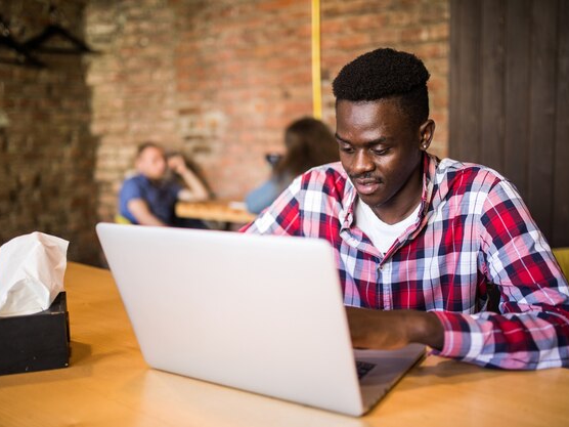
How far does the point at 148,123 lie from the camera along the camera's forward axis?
180 inches

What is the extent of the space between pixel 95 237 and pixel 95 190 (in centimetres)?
37

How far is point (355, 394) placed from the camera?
2.87 ft

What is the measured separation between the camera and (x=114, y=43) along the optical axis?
4.60 m

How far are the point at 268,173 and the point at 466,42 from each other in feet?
4.95

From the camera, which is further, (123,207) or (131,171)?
(131,171)

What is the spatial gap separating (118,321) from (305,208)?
0.53m

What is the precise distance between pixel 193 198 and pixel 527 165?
2.19m

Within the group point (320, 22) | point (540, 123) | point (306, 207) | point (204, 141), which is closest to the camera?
point (306, 207)

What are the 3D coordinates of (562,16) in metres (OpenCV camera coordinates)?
(1.30, -0.92, 2.87)

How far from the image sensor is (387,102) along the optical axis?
1298mm

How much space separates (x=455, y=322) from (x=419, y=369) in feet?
0.34

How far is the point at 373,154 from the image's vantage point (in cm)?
133

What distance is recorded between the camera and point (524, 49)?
118 inches

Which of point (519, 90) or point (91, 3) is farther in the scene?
point (91, 3)

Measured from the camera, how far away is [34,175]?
446 centimetres

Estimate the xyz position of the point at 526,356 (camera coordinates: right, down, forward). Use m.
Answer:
(0.41, 0.24, 1.04)

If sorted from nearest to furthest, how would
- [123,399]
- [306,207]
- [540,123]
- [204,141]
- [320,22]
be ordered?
[123,399]
[306,207]
[540,123]
[320,22]
[204,141]

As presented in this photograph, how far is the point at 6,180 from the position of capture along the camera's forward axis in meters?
4.31

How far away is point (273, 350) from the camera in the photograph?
900 millimetres

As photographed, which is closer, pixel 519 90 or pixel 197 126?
pixel 519 90

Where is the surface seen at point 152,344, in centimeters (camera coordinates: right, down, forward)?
(-23, 23, 106)

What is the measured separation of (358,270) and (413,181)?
0.24 meters
